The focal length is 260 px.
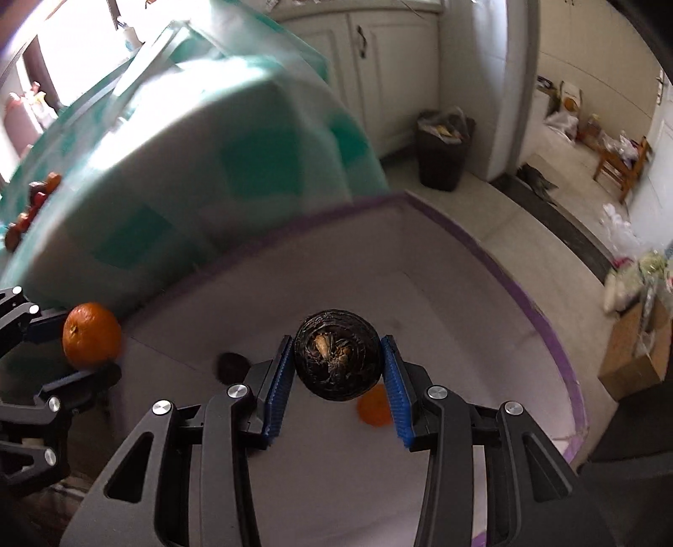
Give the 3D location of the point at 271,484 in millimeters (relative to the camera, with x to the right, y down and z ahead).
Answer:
(-68, 208, 194)

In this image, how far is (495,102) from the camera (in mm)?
695

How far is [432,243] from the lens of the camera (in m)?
0.221

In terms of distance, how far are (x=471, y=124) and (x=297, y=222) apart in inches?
39.83

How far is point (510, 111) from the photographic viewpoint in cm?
72.8

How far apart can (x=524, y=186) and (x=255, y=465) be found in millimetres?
1420

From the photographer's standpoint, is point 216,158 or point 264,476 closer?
point 216,158

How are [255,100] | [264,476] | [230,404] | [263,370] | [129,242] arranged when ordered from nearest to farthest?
[230,404] → [263,370] → [255,100] → [129,242] → [264,476]

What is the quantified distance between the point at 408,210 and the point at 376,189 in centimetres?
5.9

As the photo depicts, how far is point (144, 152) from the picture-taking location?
10.4 cm

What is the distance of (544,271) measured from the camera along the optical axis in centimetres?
72.3

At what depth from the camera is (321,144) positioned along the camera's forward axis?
16.4 centimetres

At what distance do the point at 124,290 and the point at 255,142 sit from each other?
0.560 feet

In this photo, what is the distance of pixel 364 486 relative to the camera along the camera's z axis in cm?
18.5

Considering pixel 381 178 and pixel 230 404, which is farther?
pixel 381 178

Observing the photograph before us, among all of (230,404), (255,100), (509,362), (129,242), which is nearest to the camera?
(230,404)

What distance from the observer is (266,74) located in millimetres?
115

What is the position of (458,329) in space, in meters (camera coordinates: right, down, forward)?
(0.120, 0.051, 0.237)

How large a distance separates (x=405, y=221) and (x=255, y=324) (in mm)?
194

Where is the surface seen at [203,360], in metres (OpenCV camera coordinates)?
(-0.165, 0.100, 0.275)

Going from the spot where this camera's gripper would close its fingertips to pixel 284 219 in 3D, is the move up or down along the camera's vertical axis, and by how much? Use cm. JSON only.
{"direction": "up", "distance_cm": 8.7}

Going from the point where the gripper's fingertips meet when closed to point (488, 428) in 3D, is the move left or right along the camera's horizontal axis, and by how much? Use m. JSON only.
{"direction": "right", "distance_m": 0.046}

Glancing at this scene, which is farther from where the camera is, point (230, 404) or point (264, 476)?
point (264, 476)

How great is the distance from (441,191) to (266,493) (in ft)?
3.662

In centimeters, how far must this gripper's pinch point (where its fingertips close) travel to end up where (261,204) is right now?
13.5

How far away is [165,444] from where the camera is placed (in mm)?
47

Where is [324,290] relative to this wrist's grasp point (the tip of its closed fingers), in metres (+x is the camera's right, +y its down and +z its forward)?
(-0.017, -0.024, 0.157)
